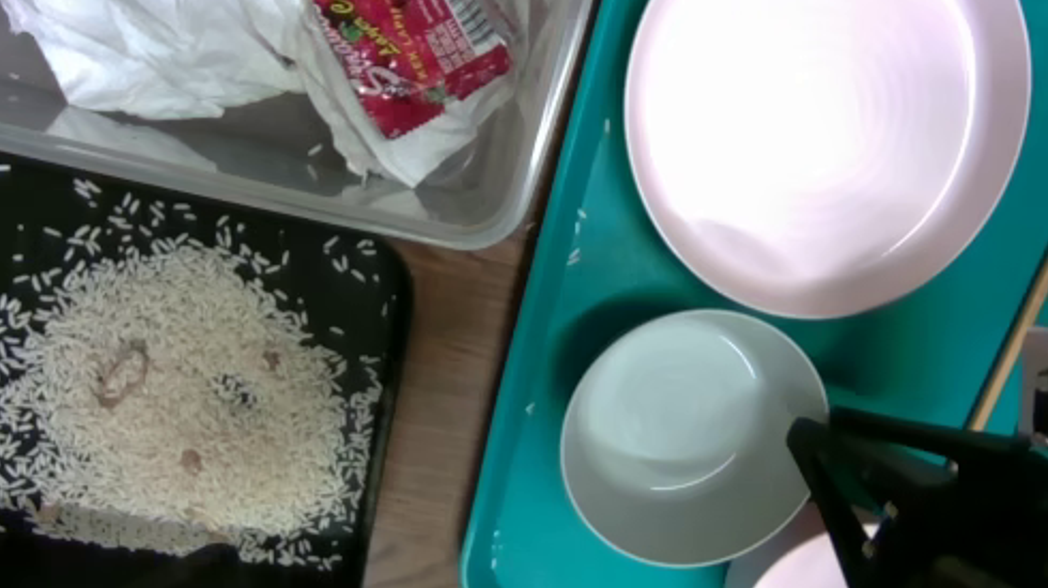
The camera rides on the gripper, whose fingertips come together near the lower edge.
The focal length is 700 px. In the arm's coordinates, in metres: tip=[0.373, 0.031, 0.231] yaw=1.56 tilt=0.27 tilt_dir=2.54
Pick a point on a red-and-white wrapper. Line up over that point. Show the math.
Red-and-white wrapper: pixel (407, 37)
Where the gripper would land: (503, 295)
Gap right in the image ≈ -0.036 m
Gap up in the image ≈ 0.105 m
Image right, in the arm's axes = (cos(yaw), sin(yaw)) = (cos(1.56), sin(1.56)) = (0.011, 1.000)
Image up, in the arm's axes = (-sin(yaw), cos(yaw)) = (-1.000, 0.011)
Move = gap right × image right + gap up × image up = -0.036 × (0.011, 1.000) + 0.105 × (-1.000, 0.011) = (-0.105, -0.035) m
Goal = tip + move = (0.373, 0.031) + (-0.105, -0.035) = (0.268, -0.004) m
Distance to move = √((-0.105)² + (-0.035)²) = 0.111 m
Lined up before the move (within 0.02 m)? 0.111 ≥ 0.02, so no
